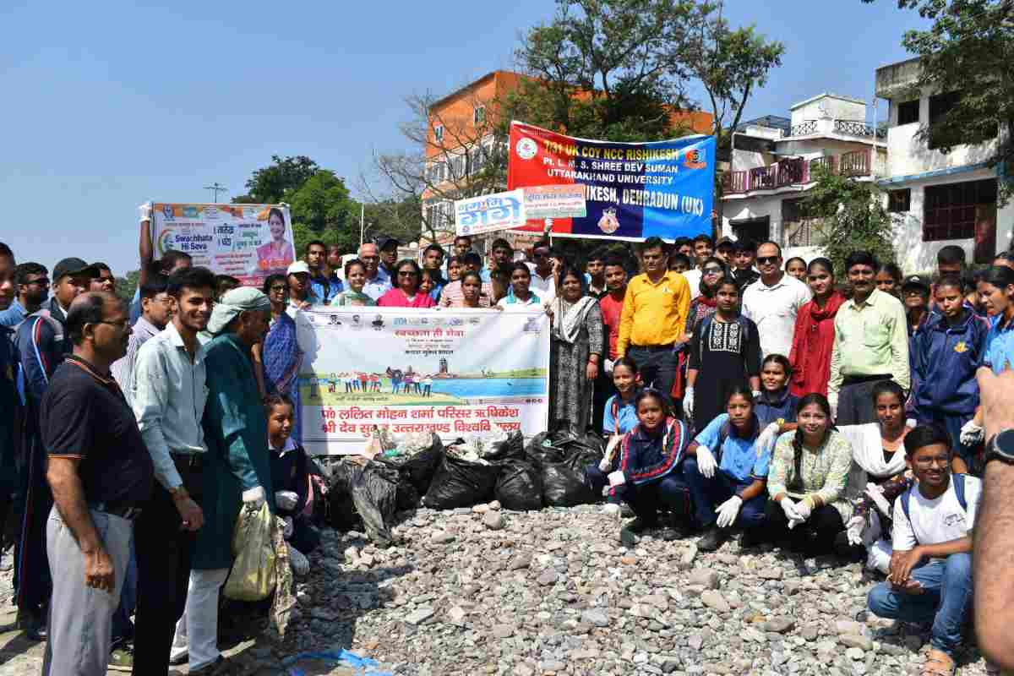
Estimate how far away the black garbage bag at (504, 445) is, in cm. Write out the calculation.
Edges: (483, 452), (524, 444)
Physical span ≈ 36.0 cm
Apparent span = √((524 − 483)² + (452 − 444)²) = 42 px
Focal length ≈ 820 px
Distance from the camera = focal length × physical span ÷ apparent span = 820 × 36.0 ÷ 42 = 702.9 cm
